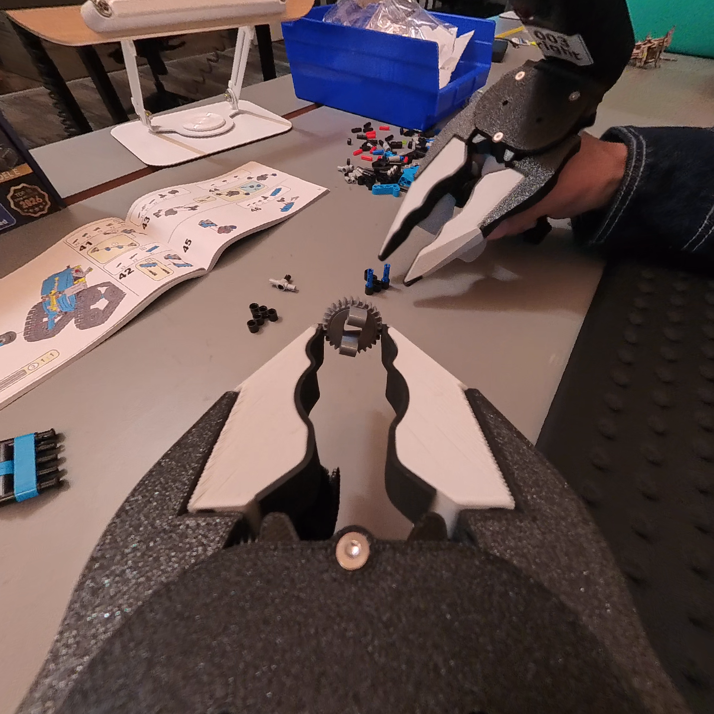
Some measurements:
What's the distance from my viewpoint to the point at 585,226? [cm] 27.4 centimetres from the camera.
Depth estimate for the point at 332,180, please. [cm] 37.7 centimetres from the camera.
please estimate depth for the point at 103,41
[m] Around 0.286 metres.
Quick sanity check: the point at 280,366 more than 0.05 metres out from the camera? Yes
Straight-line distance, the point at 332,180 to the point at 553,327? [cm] Roughly 30.5 centimetres.
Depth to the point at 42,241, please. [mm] About 290 millimetres from the camera.
